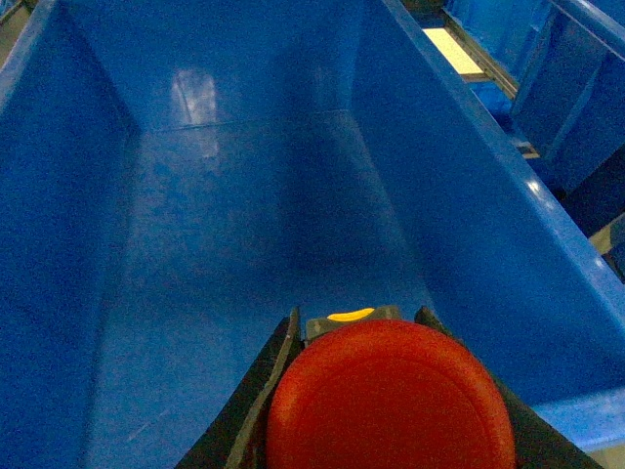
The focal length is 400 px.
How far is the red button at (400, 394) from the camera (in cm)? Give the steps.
True span ≈ 3.8 cm
Endpoints: (274, 394), (500, 394)
Apparent span = 500 - 274 = 226 px
Depth = focal length * true span / apparent span = 400 * 3.8 / 226 = 6.7 cm
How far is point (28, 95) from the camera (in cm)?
31.3
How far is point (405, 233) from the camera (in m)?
0.423
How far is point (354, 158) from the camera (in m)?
0.506
